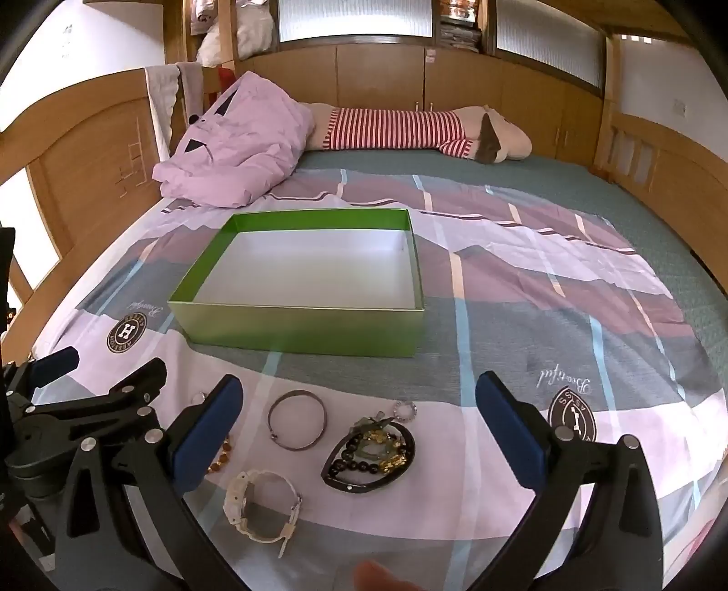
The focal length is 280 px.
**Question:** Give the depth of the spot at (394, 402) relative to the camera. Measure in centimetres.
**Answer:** 25.1cm

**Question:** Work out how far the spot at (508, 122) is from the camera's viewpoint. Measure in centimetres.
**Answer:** 84.8cm

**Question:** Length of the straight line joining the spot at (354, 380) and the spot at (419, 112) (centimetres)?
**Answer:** 105.5cm

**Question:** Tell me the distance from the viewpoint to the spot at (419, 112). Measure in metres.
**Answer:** 0.913m

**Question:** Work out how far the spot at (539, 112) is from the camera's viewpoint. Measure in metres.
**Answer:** 0.939m

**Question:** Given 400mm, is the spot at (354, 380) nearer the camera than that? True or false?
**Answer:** true

